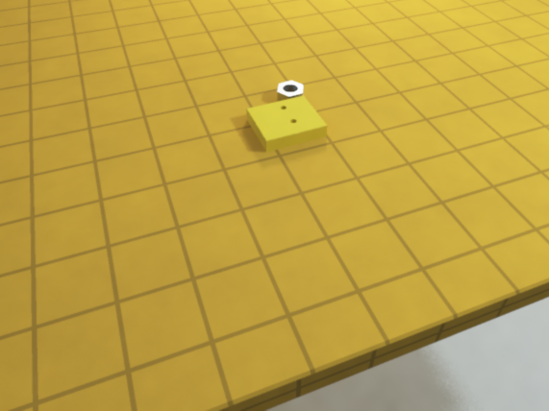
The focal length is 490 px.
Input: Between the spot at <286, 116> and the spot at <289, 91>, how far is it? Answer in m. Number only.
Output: 0.06
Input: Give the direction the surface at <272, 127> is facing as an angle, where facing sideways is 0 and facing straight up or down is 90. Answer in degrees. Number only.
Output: 90
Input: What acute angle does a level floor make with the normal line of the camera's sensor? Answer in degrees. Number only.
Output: 46
